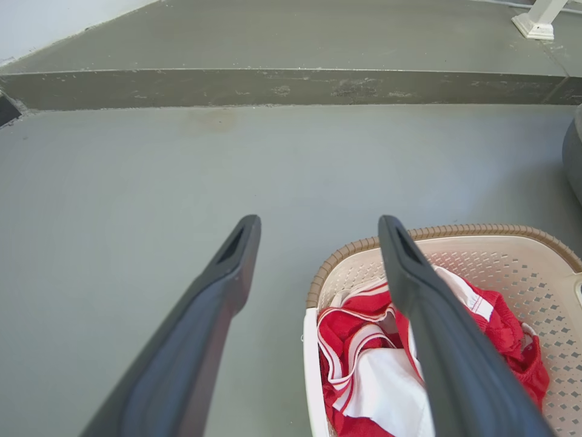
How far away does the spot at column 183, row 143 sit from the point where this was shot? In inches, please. 19.7 in or so.
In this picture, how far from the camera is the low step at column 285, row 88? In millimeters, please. It's roughly 515 mm from the lens.
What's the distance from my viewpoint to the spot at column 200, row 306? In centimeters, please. About 7.4 cm.
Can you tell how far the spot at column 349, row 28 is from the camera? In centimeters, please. It's roughly 55.0 cm from the lens.
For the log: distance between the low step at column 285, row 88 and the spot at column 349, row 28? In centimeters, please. The distance is about 18.7 cm.
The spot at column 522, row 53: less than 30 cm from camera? No
